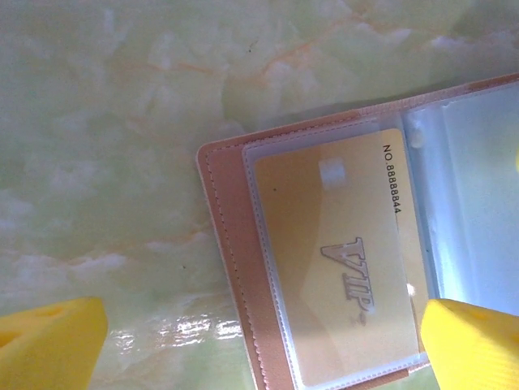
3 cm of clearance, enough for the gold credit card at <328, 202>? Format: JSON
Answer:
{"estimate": false}
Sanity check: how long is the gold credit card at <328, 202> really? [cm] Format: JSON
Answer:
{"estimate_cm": 8.8}
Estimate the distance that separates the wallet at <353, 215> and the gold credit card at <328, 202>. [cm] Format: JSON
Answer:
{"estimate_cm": 1.1}
